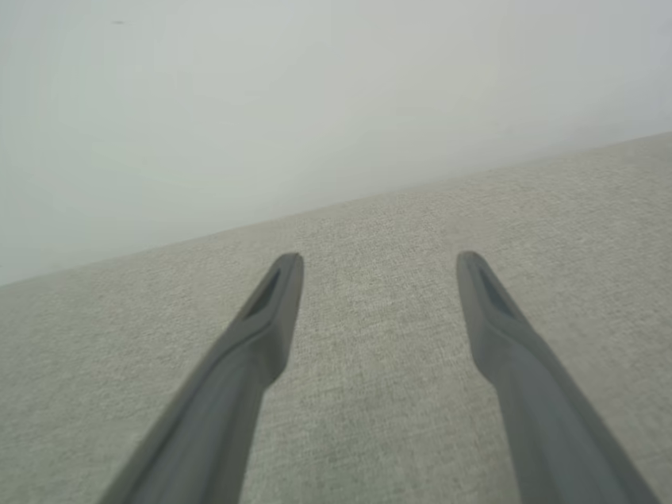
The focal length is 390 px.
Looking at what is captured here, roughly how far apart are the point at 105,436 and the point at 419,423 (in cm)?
12.5

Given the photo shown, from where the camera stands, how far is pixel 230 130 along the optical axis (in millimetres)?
468

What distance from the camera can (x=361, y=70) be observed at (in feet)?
1.435

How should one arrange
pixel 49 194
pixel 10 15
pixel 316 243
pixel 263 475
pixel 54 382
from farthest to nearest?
1. pixel 49 194
2. pixel 10 15
3. pixel 316 243
4. pixel 54 382
5. pixel 263 475

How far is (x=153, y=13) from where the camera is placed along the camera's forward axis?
40.5 centimetres

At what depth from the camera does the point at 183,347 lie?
20.4cm

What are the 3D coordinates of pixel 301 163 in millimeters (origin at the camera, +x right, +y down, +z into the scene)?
(-42, -112, 491)

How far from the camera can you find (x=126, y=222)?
52.3 cm

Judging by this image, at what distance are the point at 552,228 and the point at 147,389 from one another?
0.743 ft

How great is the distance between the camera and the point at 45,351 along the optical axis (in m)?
0.234

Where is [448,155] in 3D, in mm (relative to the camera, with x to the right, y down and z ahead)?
(149, -129, 493)

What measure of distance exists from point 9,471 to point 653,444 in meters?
0.234

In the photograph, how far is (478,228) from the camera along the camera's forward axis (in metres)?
0.234

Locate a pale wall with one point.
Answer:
(285, 82)

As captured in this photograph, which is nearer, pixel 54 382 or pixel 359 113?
pixel 54 382

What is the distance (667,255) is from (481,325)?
0.542ft

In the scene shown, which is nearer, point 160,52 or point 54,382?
point 54,382

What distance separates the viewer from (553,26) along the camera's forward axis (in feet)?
1.363
